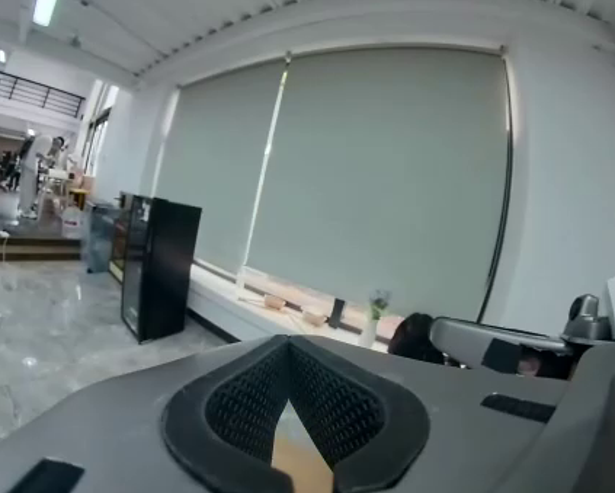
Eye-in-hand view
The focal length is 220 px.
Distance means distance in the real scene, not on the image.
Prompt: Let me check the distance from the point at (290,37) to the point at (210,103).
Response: Measured point to point, the point at (290,37) and the point at (210,103) are 1.123 meters apart.

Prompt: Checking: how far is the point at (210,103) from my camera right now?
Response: From the viewpoint of this photo, the point at (210,103) is 1.965 meters away.

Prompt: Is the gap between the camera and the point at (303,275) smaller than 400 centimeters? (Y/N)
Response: Y

